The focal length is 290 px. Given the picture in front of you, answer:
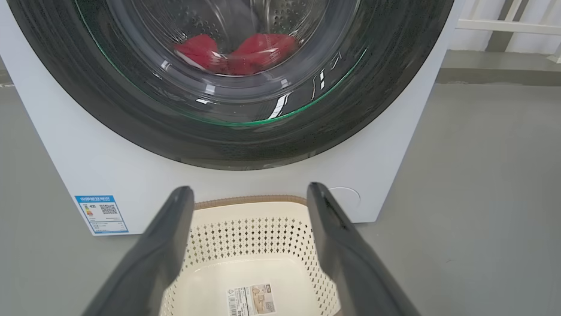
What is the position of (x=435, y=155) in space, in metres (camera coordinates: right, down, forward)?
(0.432, -0.008, 0.847)

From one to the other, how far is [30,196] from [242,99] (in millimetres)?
575

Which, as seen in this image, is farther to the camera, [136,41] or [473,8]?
[473,8]

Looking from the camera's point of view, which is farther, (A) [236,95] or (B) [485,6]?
(B) [485,6]

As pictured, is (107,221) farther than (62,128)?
Yes

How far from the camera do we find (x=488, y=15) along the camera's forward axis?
48.31 inches

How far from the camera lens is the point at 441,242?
61.8cm

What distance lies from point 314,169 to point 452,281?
1.079 feet

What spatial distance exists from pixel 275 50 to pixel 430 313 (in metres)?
0.493

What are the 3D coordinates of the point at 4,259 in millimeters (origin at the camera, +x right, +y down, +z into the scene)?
(-509, 190, 496)

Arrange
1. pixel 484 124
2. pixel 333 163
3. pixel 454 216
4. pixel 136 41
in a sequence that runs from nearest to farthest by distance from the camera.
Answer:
1. pixel 136 41
2. pixel 333 163
3. pixel 454 216
4. pixel 484 124

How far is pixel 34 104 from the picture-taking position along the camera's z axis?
34.6 cm

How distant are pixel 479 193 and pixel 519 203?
88mm

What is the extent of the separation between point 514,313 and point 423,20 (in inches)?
20.24

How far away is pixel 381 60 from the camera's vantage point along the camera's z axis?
0.345 meters

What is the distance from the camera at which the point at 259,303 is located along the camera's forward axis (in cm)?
48.2

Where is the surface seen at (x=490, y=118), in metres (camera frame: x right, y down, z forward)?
(0.717, -0.135, 1.029)

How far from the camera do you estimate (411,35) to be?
1.078ft

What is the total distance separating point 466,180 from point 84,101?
2.779 feet

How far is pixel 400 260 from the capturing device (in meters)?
0.578

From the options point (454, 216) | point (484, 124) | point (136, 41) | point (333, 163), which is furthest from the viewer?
point (484, 124)

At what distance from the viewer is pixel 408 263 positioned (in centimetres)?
57.4

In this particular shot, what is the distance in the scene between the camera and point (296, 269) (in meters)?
0.533
